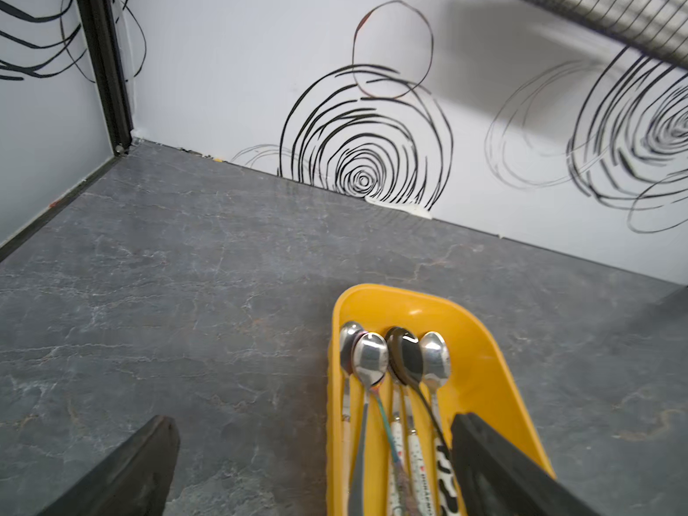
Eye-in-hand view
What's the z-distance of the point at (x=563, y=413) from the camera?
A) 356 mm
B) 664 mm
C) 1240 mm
A) 356 mm

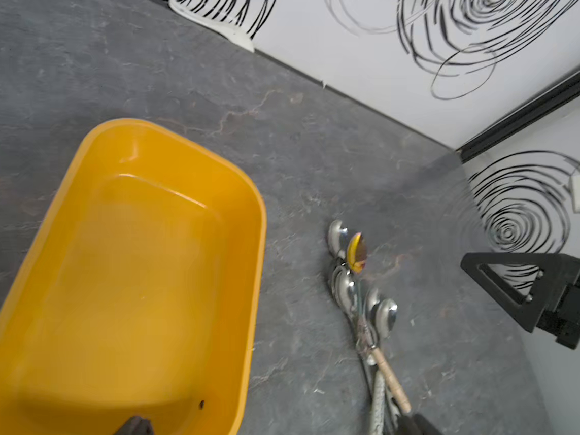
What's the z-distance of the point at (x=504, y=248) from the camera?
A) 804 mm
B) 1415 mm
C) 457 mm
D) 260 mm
A) 804 mm

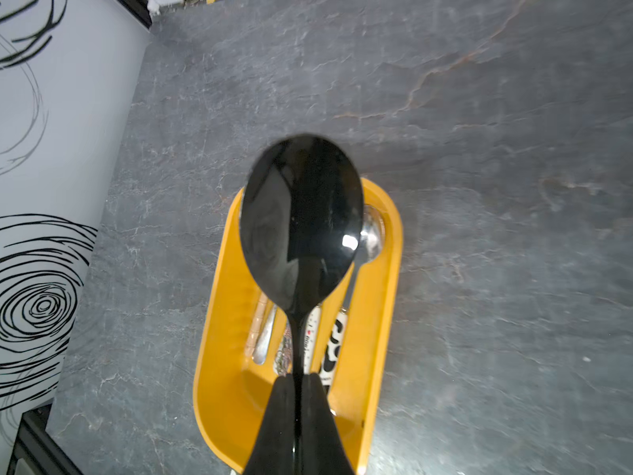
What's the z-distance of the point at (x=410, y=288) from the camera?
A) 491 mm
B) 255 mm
B) 255 mm

